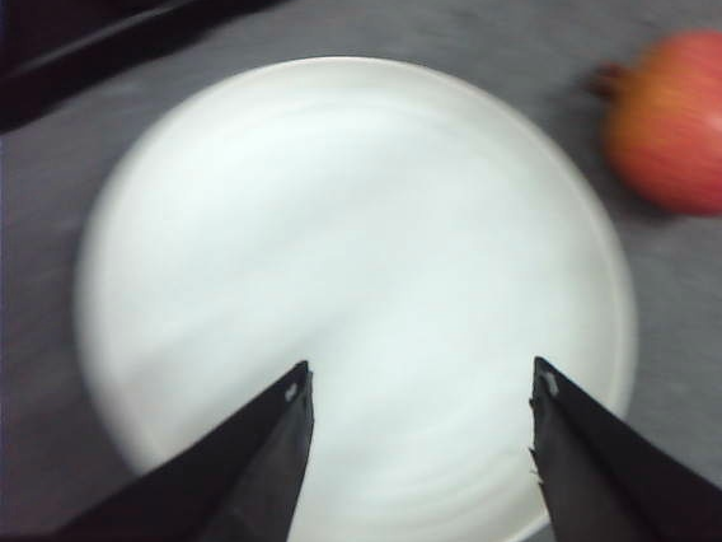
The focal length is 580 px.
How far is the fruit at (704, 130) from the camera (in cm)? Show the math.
Physical span ≈ 7.9 cm
Endpoints: (692, 32), (715, 214)
Apparent span = √((715 - 692)² + (214 - 32)²) = 183 px
Distance = focal length · physical span / apparent span = 580 · 7.9 / 183 = 25.0 cm
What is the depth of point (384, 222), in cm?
25.8
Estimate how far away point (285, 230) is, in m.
0.246
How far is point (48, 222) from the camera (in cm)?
23.2
